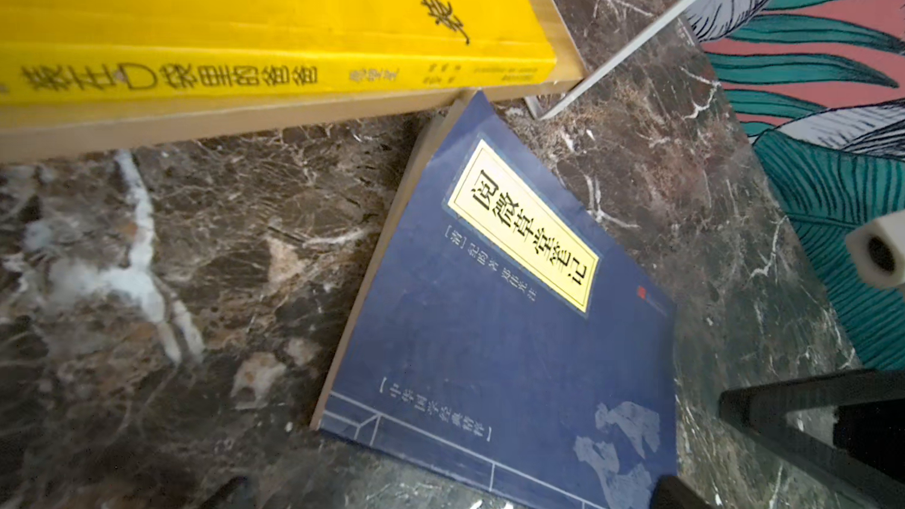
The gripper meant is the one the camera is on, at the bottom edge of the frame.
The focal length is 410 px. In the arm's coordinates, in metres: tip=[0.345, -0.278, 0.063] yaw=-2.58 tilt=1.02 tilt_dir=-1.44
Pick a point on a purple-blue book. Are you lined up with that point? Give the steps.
Purple-blue book: pixel (502, 372)
Where the gripper would land if it went straight down: (362, 490)
Error right in the image ≈ 0.051 m
Error up in the image ≈ 0.038 m
Image right, in the arm's axes = (cos(yaw), sin(yaw)) = (cos(-2.58), sin(-2.58)) = (-0.846, -0.533)
Image up, in the arm's axes = (-sin(yaw), cos(yaw)) = (0.533, -0.846)
Move = error right × image right + error up × image up = 0.051 × (-0.846, -0.533) + 0.038 × (0.533, -0.846) = (-0.023, -0.059) m
Target = tip + move = (0.345, -0.278) + (-0.023, -0.059) = (0.322, -0.337) m
Distance to move = √((-0.023)² + (-0.059)²) = 0.063 m
Lined up (within 0.02 m)? 0.063 ≥ 0.02, so no
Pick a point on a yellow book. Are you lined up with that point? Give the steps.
Yellow book: pixel (32, 8)
Where the gripper would land if it went straight down: (362, 490)
Error right in the image ≈ -0.094 m
Error up in the image ≈ 0.080 m
Image right, in the arm's axes = (cos(yaw), sin(yaw)) = (cos(-2.58), sin(-2.58)) = (-0.846, -0.533)
Image up, in the arm's axes = (-sin(yaw), cos(yaw)) = (0.533, -0.846)
Move = error right × image right + error up × image up = -0.094 × (-0.846, -0.533) + 0.080 × (0.533, -0.846) = (0.122, -0.018) m
Target = tip + move = (0.345, -0.278) + (0.122, -0.018) = (0.467, -0.296) m
Distance to move = √(0.122² + (-0.018)²) = 0.123 m
Lined up (within 0.02 m)? 0.123 ≥ 0.02, so no
